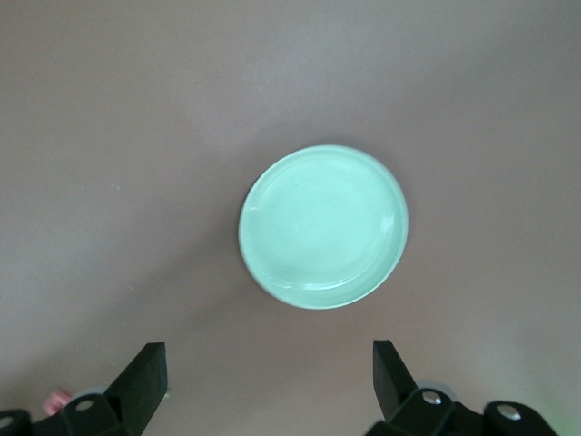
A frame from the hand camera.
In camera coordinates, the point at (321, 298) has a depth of 0.441 m.
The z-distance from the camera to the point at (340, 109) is 0.404 m.
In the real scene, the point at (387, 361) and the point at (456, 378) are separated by 0.463 m, point to point.
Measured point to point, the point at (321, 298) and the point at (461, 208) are 0.210 m apart.
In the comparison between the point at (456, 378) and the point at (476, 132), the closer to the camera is the point at (476, 132).
